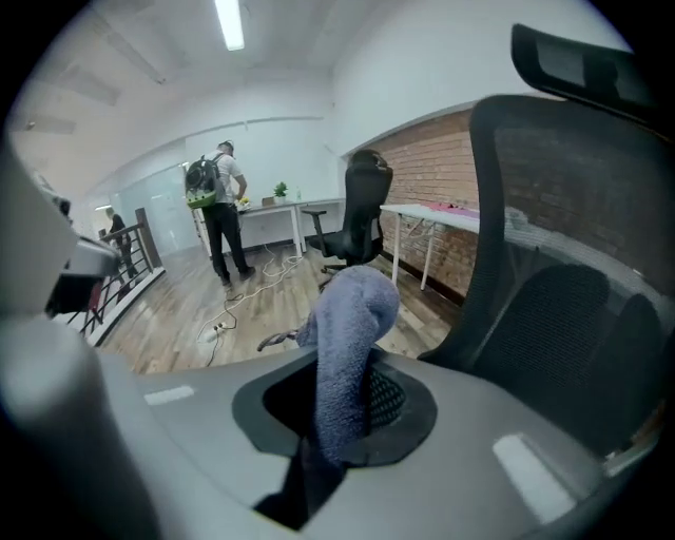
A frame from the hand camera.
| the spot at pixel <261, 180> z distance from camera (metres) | 2.08 |
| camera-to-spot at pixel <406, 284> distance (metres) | 1.39 |
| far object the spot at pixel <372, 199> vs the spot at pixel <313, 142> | spot at pixel <313, 142> |
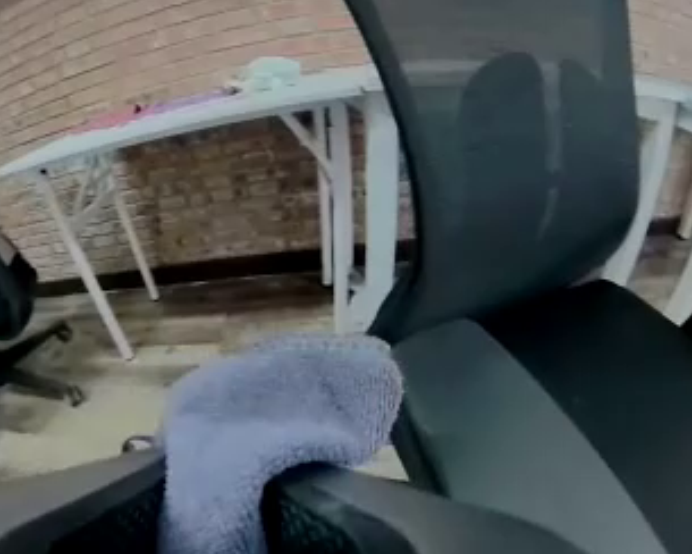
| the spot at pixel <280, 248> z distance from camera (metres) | 1.31 |
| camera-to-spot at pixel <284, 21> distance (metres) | 0.89 |
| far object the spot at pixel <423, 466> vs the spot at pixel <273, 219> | spot at pixel <273, 219> |
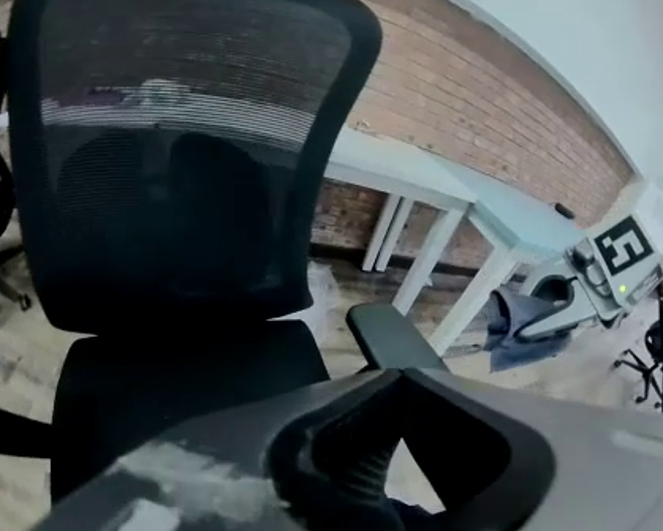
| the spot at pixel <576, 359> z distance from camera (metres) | 1.05 |
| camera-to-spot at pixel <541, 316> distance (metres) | 0.21 |
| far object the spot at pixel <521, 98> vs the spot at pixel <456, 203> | spot at pixel <521, 98> |
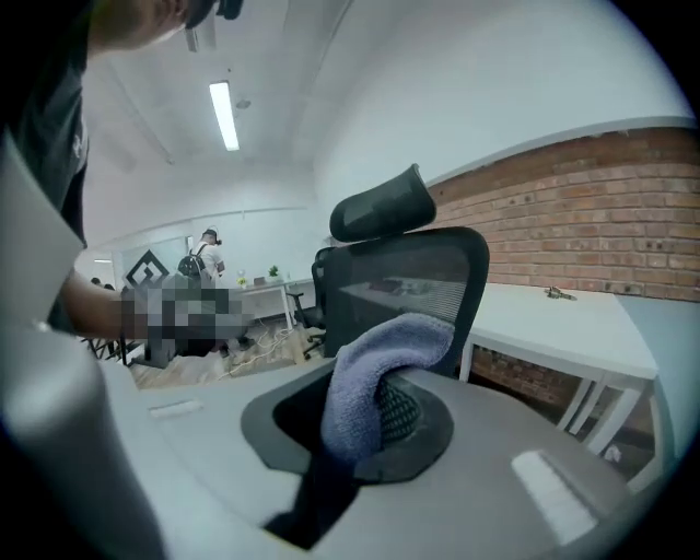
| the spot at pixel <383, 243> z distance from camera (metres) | 0.43 |
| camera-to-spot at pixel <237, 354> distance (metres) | 1.63 |
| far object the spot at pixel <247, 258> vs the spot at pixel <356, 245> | spot at pixel <247, 258> |
